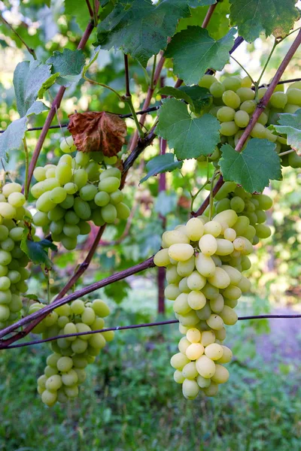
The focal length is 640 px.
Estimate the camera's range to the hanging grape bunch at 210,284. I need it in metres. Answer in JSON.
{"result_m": 0.825}
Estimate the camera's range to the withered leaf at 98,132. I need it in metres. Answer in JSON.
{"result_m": 0.944}
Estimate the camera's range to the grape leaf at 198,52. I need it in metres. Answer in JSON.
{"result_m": 0.876}
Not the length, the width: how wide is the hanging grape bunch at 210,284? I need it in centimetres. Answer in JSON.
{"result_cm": 12.7}
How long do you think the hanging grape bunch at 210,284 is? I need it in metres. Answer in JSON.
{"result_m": 0.287}
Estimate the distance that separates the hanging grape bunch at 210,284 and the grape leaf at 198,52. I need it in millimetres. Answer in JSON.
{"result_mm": 318}
